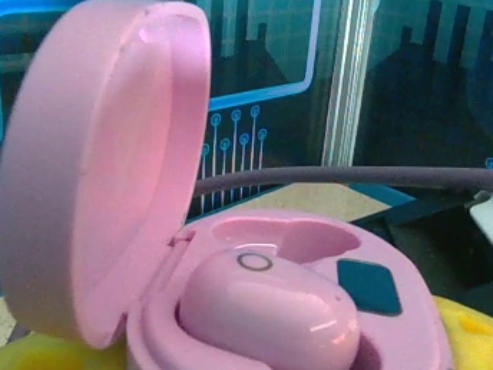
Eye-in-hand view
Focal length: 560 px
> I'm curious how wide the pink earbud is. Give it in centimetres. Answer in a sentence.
To grasp the pink earbud, the gripper must open about 1.2 cm.
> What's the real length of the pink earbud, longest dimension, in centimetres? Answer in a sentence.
The real-world length of the pink earbud comes to approximately 2.0 cm.
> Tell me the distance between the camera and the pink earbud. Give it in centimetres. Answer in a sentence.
The range from the camera to the pink earbud is 5.9 cm.
